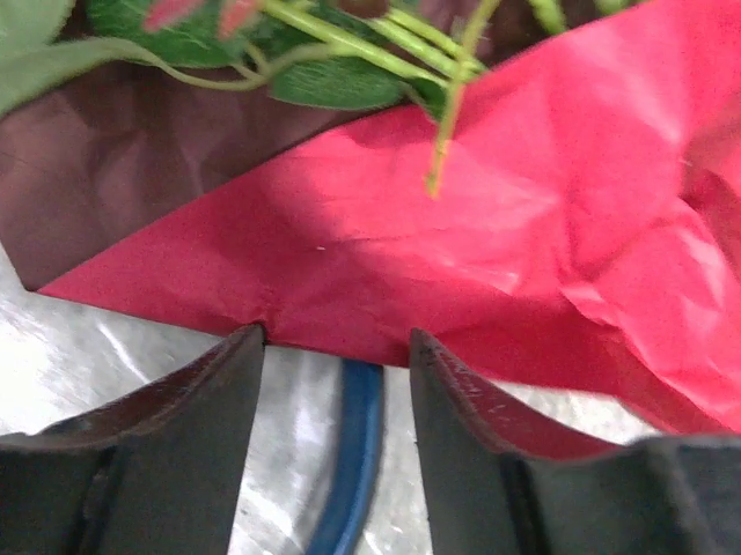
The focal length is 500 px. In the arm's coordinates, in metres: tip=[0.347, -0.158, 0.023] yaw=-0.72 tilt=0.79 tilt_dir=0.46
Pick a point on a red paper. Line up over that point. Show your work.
Red paper: at (617, 265)
Going straight down, the gripper lands at: (334, 339)
Gap right in the image ≈ 0.092 m
Gap up in the image ≈ 0.021 m
Image right, in the arm's axes = (cos(yaw), sin(yaw)) = (cos(-0.72), sin(-0.72)) = (0.752, -0.659)
Image up, in the arm's axes = (-sin(yaw), cos(yaw)) = (0.659, 0.752)
Move = gap right * image right + gap up * image up = 0.092 * (0.752, -0.659) + 0.021 * (0.659, 0.752) = (0.083, -0.045) m
Goal = tip + move = (0.347, -0.158) + (0.083, -0.045) = (0.430, -0.203) m
Distance to move = sqrt(0.083^2 + (-0.045)^2) = 0.094 m
Lined up already (within 0.02 m)? 0.094 >= 0.02, so no
